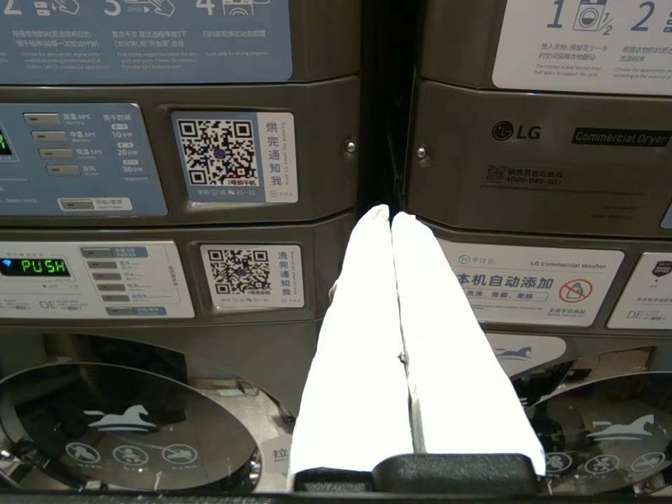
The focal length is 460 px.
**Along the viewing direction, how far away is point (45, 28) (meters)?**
0.341m.

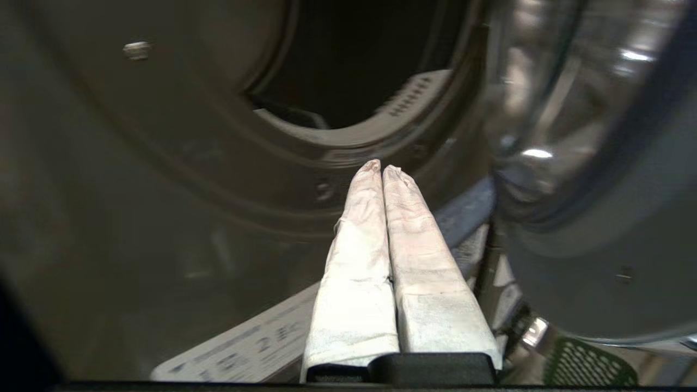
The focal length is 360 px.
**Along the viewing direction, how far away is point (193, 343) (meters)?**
0.313m.

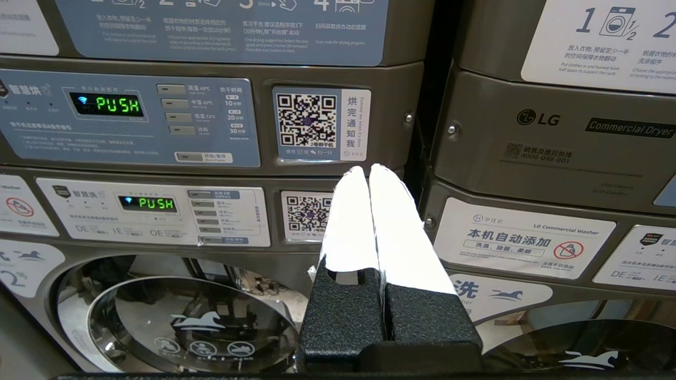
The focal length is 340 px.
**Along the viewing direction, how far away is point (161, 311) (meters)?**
0.642m.

